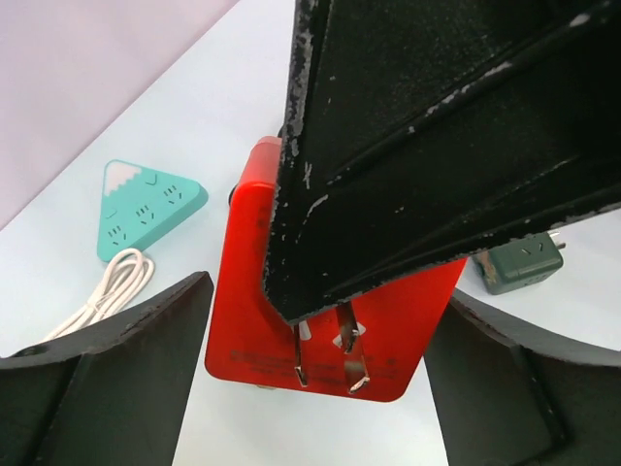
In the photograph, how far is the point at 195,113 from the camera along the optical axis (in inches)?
22.22

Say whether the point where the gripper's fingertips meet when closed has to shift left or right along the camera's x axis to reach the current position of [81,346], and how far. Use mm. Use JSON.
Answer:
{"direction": "left", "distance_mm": 46}

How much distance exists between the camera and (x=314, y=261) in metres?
0.078

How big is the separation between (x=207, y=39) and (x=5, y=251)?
444mm

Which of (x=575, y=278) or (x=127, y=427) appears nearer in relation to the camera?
(x=127, y=427)

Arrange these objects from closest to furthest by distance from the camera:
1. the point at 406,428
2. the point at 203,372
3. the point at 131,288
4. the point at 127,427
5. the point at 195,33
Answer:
the point at 127,427
the point at 406,428
the point at 203,372
the point at 131,288
the point at 195,33

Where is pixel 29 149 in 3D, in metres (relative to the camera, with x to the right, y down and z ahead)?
(-0.389, -0.118, 0.514)

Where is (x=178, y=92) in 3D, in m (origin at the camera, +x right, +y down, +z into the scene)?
(-0.212, -0.223, 0.588)

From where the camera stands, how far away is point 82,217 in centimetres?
52.5

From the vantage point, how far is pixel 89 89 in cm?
53.6

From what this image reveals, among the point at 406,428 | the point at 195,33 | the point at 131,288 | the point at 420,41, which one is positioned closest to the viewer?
the point at 420,41

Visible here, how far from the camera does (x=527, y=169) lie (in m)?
0.061

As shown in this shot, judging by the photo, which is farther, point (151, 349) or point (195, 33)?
point (195, 33)

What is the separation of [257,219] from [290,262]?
13mm

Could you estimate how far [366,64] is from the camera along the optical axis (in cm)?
5.8

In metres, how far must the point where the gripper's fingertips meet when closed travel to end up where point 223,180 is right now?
0.387

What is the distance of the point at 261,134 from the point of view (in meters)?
0.524

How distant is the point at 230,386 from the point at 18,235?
39.2 cm

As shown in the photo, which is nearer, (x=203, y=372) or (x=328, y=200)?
(x=328, y=200)

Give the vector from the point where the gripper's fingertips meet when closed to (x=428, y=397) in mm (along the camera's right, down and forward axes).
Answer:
(112, 137, 211)

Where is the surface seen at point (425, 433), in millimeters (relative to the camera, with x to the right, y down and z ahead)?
(104, 183, 349)

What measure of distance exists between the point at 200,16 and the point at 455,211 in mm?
685

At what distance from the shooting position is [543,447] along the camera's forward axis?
0.069 meters

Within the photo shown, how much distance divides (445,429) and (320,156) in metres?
0.095

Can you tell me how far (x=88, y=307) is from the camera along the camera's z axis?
1.403 ft

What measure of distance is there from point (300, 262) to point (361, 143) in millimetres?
28

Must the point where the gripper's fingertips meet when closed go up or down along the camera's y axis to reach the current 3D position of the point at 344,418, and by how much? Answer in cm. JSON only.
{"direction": "down", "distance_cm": 16.0}
